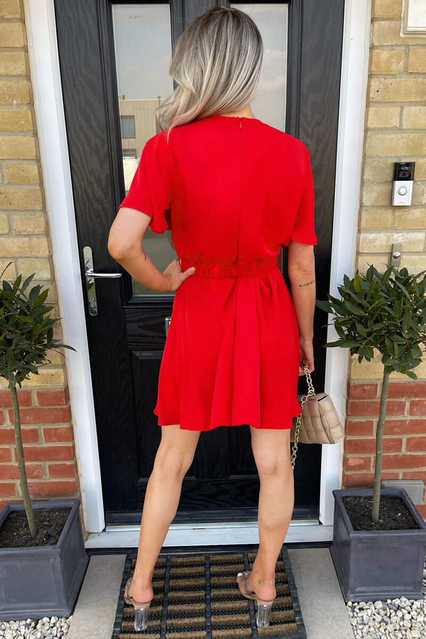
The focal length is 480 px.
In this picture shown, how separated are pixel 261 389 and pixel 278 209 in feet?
1.87

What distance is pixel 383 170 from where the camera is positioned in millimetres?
1857

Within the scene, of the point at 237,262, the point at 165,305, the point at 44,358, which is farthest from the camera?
the point at 165,305

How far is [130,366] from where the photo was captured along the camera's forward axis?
2.21 meters

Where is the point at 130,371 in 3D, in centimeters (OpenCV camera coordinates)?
(-38, 24, 221)

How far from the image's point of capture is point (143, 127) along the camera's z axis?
1953mm

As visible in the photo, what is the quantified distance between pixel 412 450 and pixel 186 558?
43.9 inches

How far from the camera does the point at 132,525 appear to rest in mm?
2381

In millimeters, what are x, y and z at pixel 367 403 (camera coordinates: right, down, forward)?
(670, 365, 2100)

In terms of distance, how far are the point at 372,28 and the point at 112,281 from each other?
4.57 ft

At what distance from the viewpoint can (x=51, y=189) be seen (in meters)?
1.92

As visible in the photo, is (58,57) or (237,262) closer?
(237,262)

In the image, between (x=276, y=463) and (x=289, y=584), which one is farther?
(x=289, y=584)

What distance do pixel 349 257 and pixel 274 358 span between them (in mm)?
710

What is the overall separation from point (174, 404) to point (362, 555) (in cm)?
100

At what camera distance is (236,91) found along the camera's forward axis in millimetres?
1309

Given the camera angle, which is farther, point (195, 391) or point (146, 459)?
point (146, 459)

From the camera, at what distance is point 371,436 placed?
2148mm

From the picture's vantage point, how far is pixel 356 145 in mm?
1900

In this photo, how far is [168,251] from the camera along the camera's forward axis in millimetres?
2064

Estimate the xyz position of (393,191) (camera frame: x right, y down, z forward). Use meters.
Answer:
(0.69, -0.49, 1.85)

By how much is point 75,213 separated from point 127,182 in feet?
0.82

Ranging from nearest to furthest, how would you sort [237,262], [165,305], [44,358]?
[237,262] < [44,358] < [165,305]
